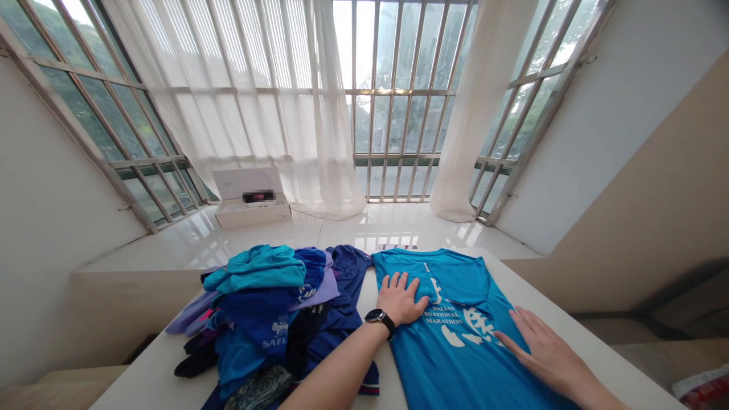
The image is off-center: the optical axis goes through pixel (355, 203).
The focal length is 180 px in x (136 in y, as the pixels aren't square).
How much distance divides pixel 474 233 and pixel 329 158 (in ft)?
3.431

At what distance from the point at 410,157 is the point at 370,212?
576 mm

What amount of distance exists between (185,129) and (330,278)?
122.9cm

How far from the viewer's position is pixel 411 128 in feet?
3.412

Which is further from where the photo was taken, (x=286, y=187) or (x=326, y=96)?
(x=286, y=187)

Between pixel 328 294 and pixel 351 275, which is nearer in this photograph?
pixel 328 294

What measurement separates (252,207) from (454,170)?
3.939 feet

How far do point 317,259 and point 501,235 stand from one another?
0.928m

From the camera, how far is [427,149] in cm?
111.3

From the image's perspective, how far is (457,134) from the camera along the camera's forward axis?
3.060 ft

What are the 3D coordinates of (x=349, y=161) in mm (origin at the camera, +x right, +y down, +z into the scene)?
(-32, -325, 1020)

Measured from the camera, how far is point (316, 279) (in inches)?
16.55

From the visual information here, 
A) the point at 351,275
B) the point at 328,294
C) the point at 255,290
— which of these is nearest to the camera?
the point at 255,290

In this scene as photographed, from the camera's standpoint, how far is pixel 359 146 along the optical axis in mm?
1084

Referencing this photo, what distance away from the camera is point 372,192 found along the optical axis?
1248mm

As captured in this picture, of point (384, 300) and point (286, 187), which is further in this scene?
point (286, 187)

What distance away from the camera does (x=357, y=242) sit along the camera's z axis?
1.538 m

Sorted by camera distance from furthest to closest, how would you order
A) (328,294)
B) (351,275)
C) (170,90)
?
1. (170,90)
2. (351,275)
3. (328,294)

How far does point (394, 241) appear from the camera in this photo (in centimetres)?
156.5

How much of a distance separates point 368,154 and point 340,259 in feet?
2.740

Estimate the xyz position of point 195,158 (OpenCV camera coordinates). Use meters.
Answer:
(-0.920, -0.347, 1.014)

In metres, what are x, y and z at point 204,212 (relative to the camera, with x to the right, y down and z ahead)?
(-1.140, 0.088, 1.336)

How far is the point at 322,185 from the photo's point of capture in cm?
107.4
